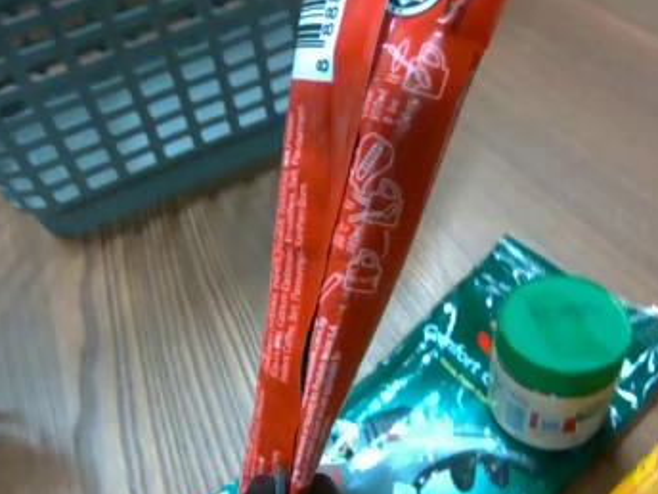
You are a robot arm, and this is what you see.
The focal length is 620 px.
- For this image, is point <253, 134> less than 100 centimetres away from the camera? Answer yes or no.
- yes
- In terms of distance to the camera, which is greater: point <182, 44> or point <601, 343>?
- point <182, 44>
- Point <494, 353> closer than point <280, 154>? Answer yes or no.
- yes
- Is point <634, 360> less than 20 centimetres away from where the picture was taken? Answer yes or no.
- no
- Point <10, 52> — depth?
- approximately 42.7 centimetres
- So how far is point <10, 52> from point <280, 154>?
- approximately 25.8 centimetres
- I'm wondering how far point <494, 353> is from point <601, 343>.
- approximately 5.6 centimetres
